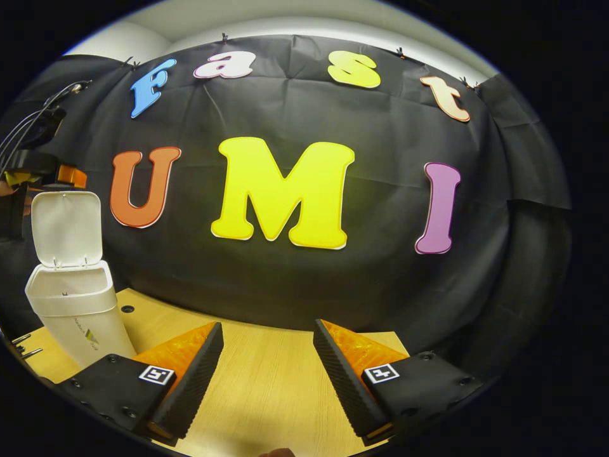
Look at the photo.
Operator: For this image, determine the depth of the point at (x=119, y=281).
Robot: approximately 58.5 centimetres
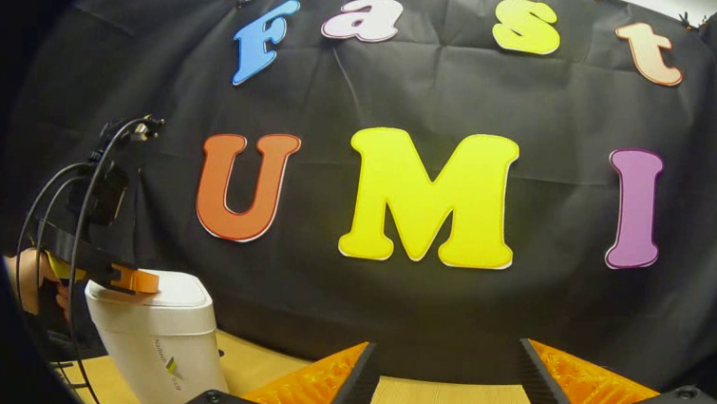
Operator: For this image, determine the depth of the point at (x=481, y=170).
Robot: approximately 57.2 centimetres
